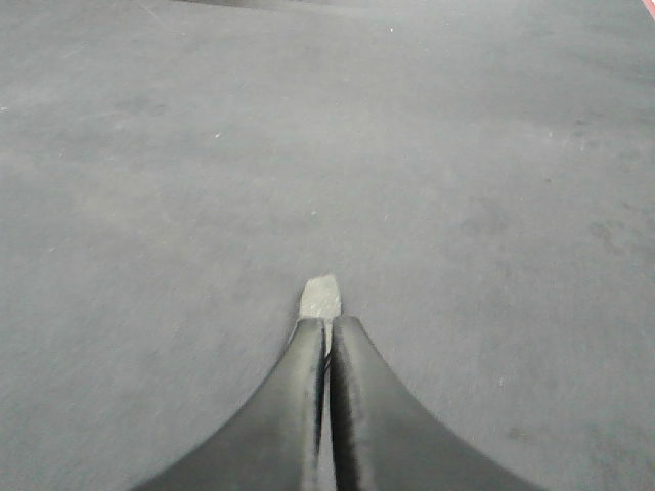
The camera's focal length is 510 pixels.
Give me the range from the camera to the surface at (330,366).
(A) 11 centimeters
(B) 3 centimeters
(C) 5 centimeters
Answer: (A) 11 centimeters
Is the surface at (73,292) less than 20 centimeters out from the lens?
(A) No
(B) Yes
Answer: (A) No
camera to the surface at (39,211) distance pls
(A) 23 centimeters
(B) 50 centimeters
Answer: (B) 50 centimeters
